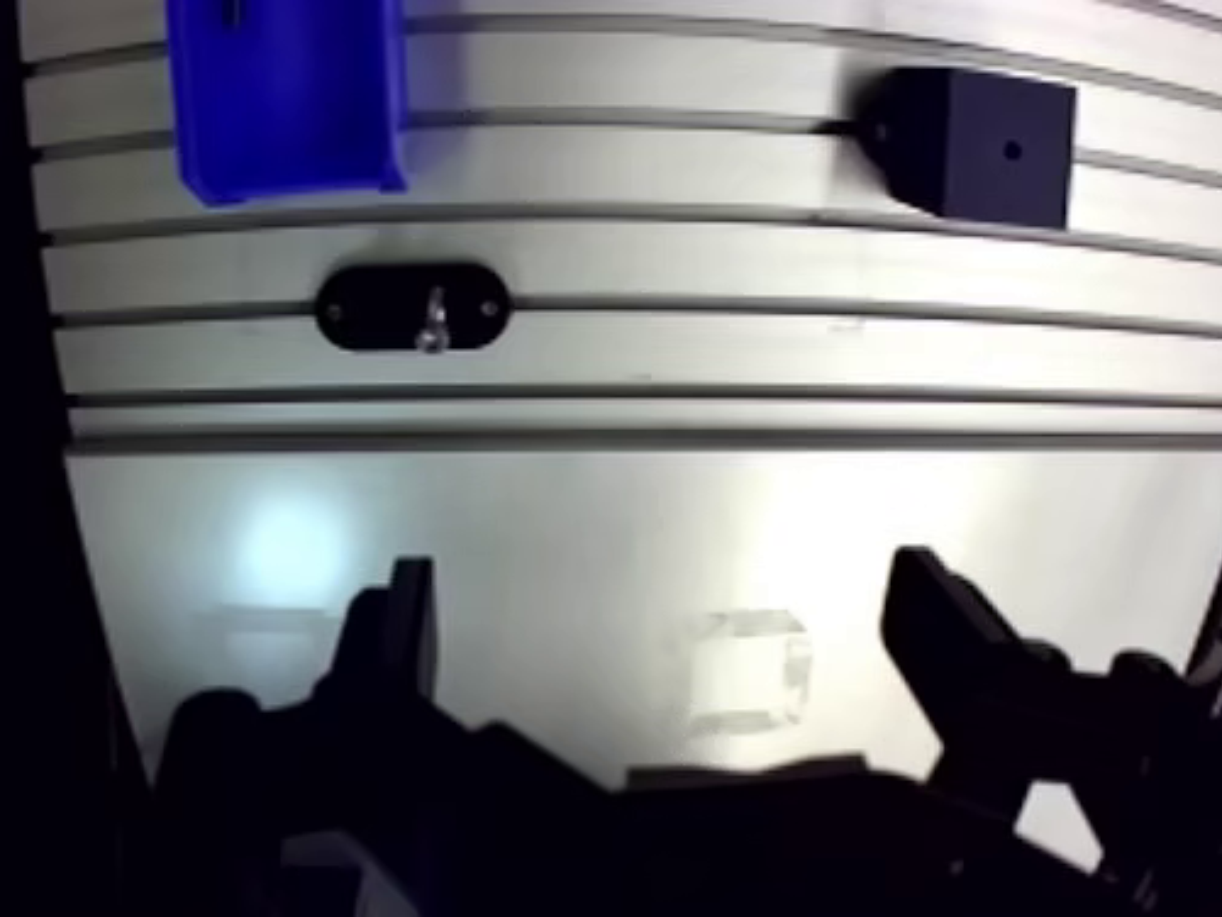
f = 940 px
To grasp the black oval plate at pixel (376, 308), what opening width is needed?
approx. 4.7 centimeters
Give me the longest visible dimension of the black oval plate at pixel (376, 308).
approx. 10.6 centimeters
